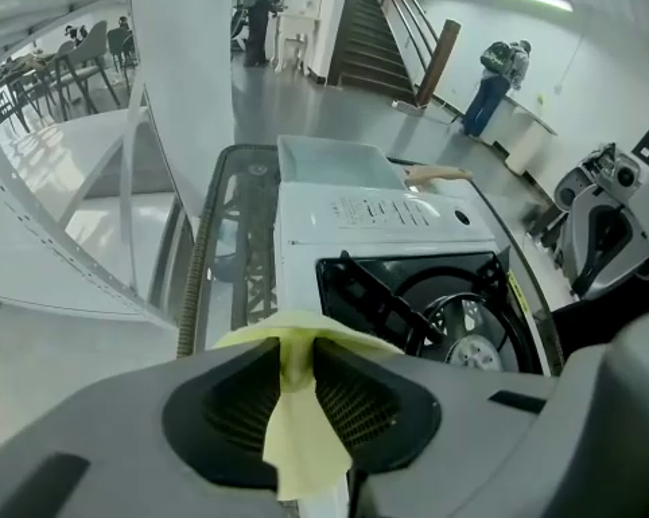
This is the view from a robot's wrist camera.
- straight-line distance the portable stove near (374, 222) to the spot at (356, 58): 121.5 inches.
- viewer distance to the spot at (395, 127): 69.9 inches.
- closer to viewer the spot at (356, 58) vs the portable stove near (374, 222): The portable stove near (374, 222).
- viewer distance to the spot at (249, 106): 56.3 inches.
